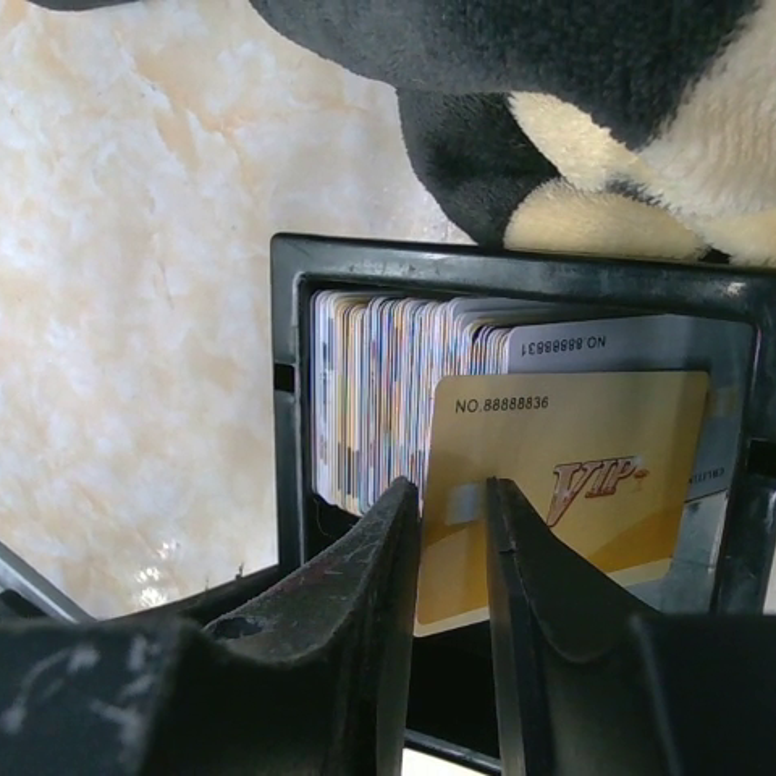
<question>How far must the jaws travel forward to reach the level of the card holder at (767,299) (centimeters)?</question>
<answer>1.3 centimeters</answer>
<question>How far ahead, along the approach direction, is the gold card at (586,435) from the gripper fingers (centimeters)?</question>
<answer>0.6 centimeters</answer>
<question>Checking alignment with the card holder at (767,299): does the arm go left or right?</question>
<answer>right</answer>
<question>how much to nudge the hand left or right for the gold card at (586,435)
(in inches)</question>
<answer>right 1.1 inches</answer>
